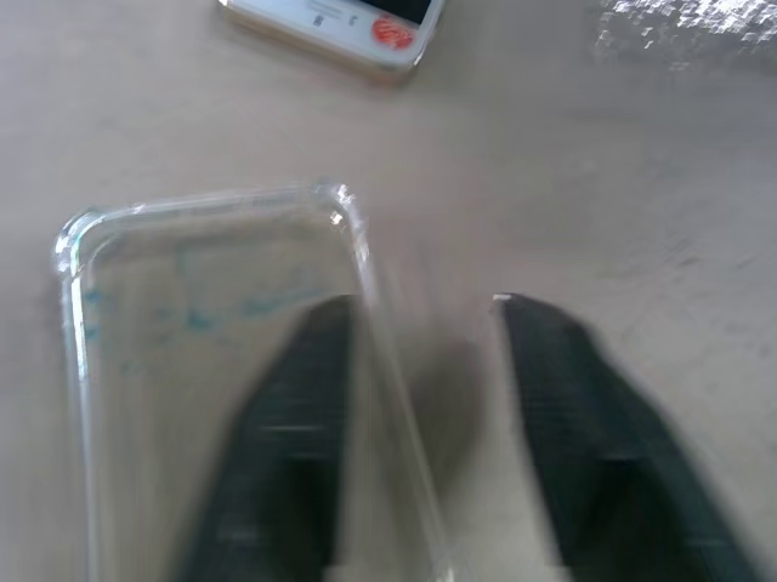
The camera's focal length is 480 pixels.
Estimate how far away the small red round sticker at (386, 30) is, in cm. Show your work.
True size ~ 1.1 cm
Edge pixels: (373, 23), (411, 44)
Apparent size = sqrt((411 - 373)**2 + (44 - 23)**2) = 43 px
Distance from the camera = focal length * true size / apparent size = 480 * 1.1 / 43 = 12.3 cm
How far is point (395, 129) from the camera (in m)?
0.120
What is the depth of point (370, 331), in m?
0.103
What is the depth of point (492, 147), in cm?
12.4
